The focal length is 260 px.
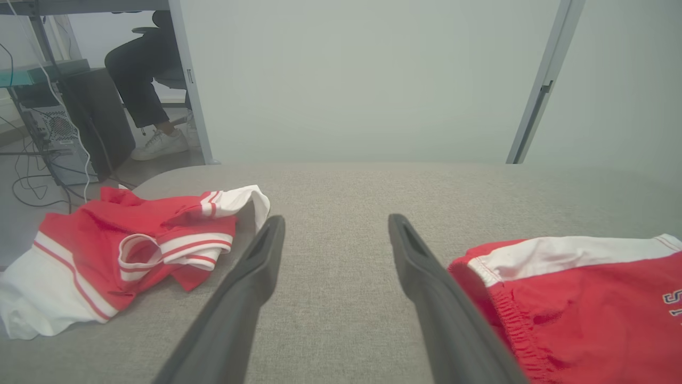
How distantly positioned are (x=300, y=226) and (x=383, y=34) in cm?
60.5

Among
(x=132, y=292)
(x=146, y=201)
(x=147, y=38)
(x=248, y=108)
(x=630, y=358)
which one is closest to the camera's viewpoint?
(x=630, y=358)

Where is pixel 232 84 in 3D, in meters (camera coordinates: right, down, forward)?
(-0.304, -0.337, 0.718)

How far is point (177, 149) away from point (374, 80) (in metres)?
1.459

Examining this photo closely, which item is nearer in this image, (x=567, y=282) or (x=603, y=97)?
(x=567, y=282)

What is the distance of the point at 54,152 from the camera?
0.992m

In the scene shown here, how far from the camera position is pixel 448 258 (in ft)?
0.934

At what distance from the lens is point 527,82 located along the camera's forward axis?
29.37 inches

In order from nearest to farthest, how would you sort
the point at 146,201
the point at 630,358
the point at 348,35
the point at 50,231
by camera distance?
the point at 630,358 → the point at 50,231 → the point at 146,201 → the point at 348,35

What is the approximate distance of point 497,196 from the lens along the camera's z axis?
1.310 feet

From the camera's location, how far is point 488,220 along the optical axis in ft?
1.125

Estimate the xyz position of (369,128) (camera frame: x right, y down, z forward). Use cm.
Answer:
(8.4, -23.6, 80.0)

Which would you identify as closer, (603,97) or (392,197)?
(392,197)

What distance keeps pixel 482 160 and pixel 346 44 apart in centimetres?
56.9

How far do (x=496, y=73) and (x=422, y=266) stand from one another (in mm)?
870

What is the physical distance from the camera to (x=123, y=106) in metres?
1.332

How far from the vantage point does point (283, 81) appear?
721 millimetres

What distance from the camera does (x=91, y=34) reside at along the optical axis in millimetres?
1767

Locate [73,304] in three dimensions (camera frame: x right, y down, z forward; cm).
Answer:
(-23.3, 8.5, 21.5)

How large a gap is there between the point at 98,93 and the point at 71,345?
1.350 m

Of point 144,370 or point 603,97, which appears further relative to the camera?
point 603,97

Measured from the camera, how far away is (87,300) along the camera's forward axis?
21.6 centimetres

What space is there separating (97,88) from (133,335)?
1.362 m
